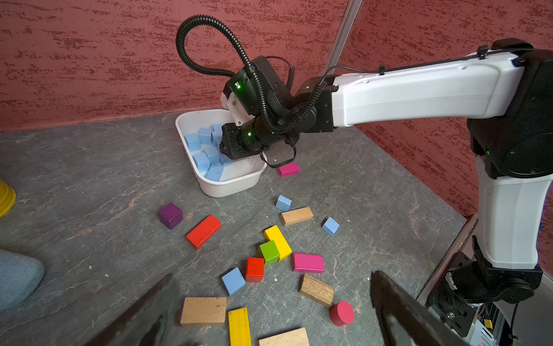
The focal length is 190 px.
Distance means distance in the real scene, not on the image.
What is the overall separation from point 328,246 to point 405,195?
351mm

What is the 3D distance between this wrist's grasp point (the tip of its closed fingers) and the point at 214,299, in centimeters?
24.8

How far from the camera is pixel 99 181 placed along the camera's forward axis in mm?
397

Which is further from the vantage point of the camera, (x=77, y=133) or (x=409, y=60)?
(x=409, y=60)

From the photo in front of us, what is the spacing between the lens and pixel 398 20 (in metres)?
0.647

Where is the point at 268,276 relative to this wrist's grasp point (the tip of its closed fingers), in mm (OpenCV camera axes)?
(-11, 128, 260)

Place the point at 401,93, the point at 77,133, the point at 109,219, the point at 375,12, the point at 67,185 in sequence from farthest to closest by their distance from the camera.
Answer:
1. the point at 375,12
2. the point at 77,133
3. the point at 67,185
4. the point at 109,219
5. the point at 401,93

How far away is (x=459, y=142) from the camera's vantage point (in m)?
0.602

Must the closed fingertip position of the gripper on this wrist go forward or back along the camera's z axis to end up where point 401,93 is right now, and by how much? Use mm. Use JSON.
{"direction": "forward", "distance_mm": 138}

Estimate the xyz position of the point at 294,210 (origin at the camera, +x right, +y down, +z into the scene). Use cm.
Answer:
(4.7, 8.4, 44.6)

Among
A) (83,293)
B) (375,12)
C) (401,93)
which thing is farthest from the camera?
(375,12)

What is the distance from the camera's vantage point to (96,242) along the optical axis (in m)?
0.326

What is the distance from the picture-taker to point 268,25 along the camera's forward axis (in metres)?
0.605

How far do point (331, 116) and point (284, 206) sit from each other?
0.774 feet

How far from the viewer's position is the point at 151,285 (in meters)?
0.306

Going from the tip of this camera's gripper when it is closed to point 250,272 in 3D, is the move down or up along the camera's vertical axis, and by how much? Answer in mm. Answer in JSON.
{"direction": "down", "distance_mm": 107}

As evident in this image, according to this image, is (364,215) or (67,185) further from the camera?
(364,215)

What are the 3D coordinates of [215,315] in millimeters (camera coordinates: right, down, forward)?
(-83, 192, 276)

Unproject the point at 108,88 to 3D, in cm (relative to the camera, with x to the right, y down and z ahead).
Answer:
(-41.7, -19.5, 48.7)

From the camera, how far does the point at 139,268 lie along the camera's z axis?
1.041 feet

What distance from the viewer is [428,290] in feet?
1.354

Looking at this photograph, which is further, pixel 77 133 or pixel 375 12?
pixel 375 12

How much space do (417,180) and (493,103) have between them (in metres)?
0.544

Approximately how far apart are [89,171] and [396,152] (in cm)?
93.9

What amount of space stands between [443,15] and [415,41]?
0.261ft

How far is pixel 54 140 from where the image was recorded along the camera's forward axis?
0.435 metres

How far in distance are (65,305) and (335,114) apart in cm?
44.8
